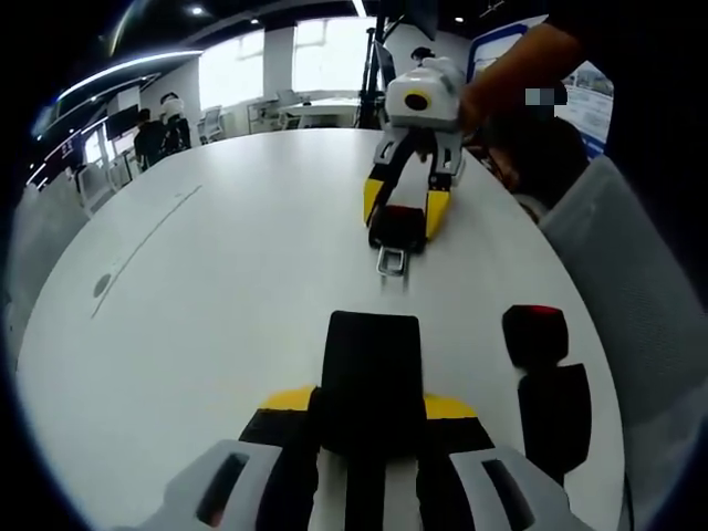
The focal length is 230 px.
How far off is point x=346, y=303 from whoever took this picture, in cm? Format: JSON
Answer:
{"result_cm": 17.1}
Along the viewing direction, how far away is point x=262, y=91, in cm? Format: JSON
Answer:
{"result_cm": 269.1}
Which one is closer to the lens, point x=250, y=107 or point x=228, y=363, in this image? Format: JSON
Answer:
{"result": "point x=228, y=363"}
